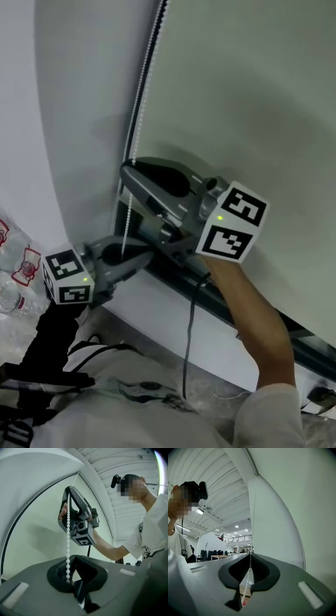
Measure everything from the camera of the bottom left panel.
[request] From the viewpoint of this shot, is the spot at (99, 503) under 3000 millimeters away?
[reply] Yes
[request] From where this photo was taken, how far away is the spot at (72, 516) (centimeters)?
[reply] 16.4 centimeters
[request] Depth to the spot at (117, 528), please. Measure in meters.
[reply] 2.317 meters
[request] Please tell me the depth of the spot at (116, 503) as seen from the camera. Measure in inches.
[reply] 52.4 inches
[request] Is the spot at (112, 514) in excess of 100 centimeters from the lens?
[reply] Yes
